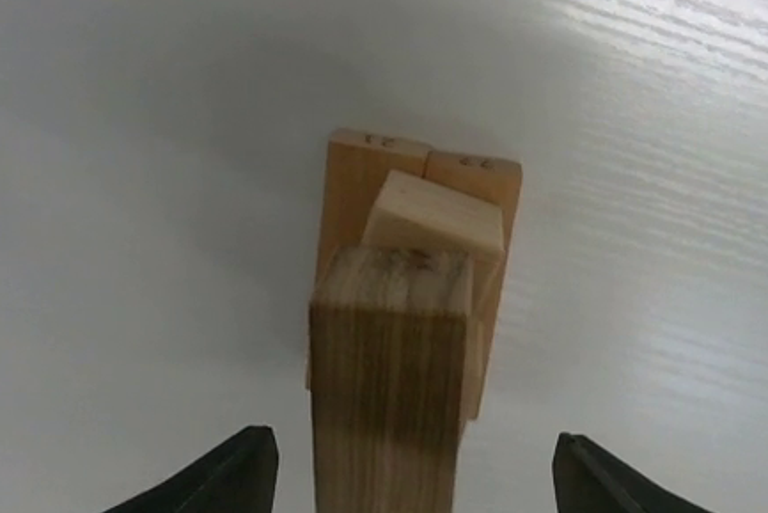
For the fingers to line up with the tower at (392, 363), the hand should shift 3 millimetres to the left.
The camera depth at the tower at (392, 363) is 128 millimetres.
